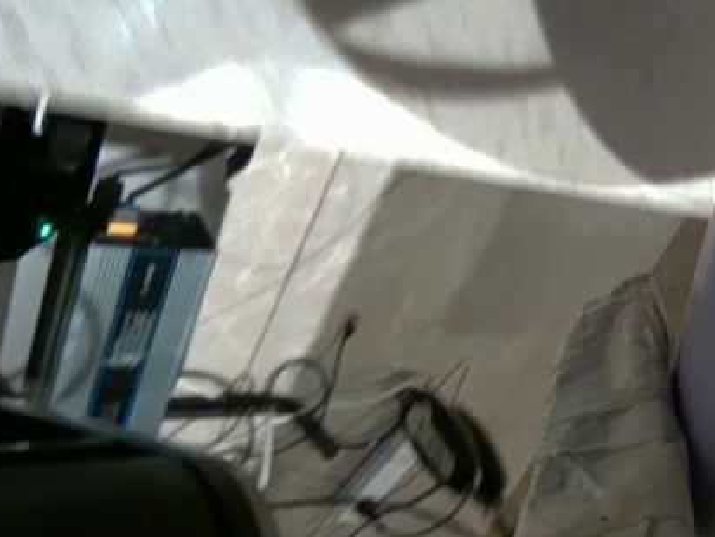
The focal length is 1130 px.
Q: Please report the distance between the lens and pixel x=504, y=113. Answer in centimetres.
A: It's about 19.9 centimetres away.
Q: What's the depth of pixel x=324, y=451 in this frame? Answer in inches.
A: Estimated at 59.4 inches.
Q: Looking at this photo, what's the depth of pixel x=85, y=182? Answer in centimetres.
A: Looks like 89.1 centimetres.
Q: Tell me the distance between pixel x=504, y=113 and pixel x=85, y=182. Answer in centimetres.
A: I get 72.6 centimetres.
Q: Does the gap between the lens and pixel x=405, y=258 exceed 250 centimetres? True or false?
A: False.
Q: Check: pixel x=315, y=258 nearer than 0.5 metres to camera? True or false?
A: False.
